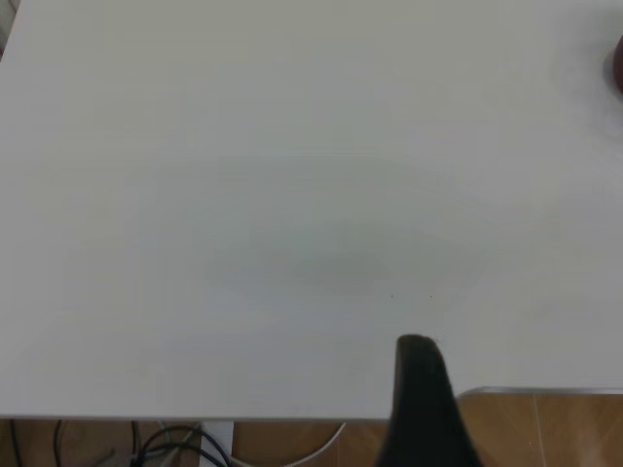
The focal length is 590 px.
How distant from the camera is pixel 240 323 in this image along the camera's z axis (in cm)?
48.4

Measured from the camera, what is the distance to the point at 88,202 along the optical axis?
0.53m

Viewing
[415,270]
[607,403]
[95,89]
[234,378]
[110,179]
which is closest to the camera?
[234,378]

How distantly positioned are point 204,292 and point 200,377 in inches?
2.76

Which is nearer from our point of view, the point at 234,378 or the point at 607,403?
the point at 234,378

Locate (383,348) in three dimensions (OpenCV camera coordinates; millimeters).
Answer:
(13, 21, 117)

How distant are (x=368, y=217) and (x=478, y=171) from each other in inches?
4.37

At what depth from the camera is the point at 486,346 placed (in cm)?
47.2

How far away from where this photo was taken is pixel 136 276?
1.650 feet

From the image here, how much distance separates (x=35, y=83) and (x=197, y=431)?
793 millimetres

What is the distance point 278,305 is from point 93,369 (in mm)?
152

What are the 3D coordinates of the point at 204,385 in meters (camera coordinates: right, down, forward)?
(-0.087, 0.112, 0.463)

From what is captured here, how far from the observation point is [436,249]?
51.0 cm

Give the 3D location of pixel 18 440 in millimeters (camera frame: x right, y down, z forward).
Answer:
(-598, 399, 1200)

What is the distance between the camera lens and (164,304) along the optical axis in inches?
19.37

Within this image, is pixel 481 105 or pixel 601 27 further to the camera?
pixel 601 27

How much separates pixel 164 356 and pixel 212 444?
76.5cm

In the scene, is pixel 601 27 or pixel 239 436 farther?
pixel 239 436

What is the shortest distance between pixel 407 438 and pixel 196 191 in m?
0.47

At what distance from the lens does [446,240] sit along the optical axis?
51.3 cm

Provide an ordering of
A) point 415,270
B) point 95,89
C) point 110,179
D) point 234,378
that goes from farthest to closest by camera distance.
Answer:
point 95,89, point 110,179, point 415,270, point 234,378

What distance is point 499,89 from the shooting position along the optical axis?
58.2 cm

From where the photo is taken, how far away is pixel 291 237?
1.695ft
